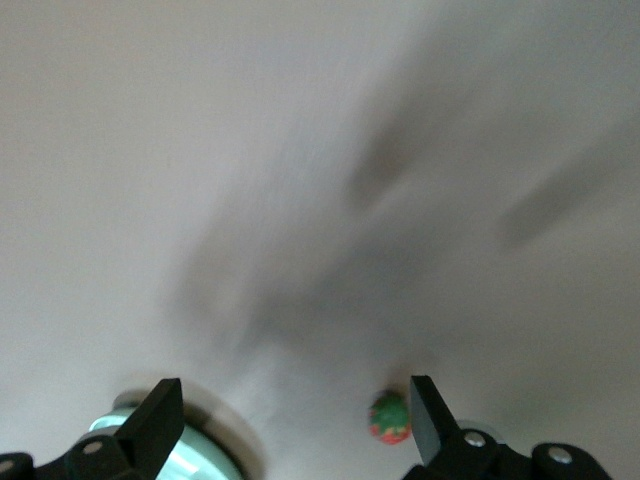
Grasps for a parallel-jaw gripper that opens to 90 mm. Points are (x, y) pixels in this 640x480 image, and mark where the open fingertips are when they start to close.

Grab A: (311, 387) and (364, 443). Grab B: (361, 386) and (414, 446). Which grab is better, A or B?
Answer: B

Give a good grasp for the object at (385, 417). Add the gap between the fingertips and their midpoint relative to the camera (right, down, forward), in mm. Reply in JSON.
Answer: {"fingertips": [[357, 414], [421, 418]], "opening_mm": 46, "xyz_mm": [46, 123, 272]}

